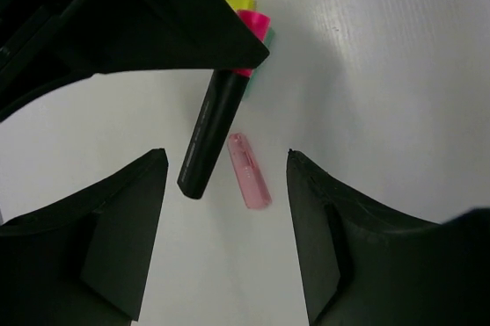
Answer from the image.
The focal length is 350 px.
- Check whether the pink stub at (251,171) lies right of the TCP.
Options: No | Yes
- Yes
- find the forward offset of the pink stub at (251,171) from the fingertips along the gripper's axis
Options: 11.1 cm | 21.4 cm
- 11.1 cm
